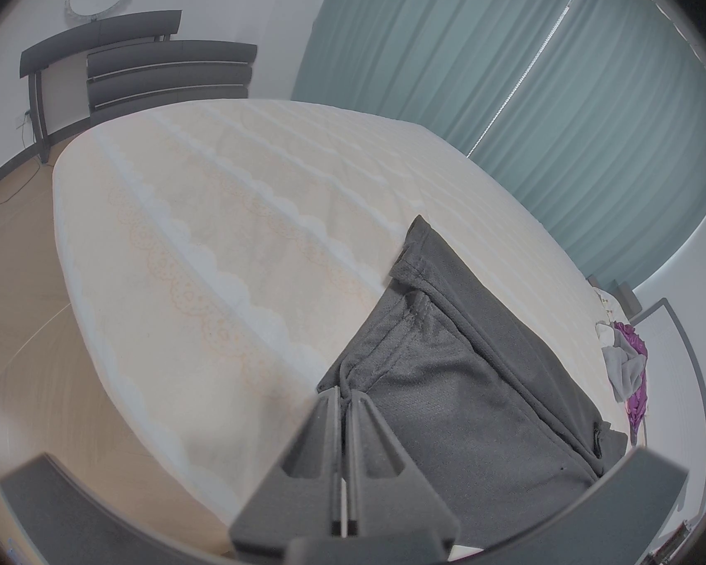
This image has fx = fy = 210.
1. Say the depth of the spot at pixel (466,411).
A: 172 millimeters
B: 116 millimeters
B
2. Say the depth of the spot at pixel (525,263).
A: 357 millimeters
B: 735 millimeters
A
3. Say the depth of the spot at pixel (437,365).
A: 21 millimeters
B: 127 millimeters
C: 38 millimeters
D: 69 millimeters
B
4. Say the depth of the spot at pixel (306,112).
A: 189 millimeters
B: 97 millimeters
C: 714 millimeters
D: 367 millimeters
D
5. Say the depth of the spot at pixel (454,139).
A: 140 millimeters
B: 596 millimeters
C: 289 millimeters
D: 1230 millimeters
D
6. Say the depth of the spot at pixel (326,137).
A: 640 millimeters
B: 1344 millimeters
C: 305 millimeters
C
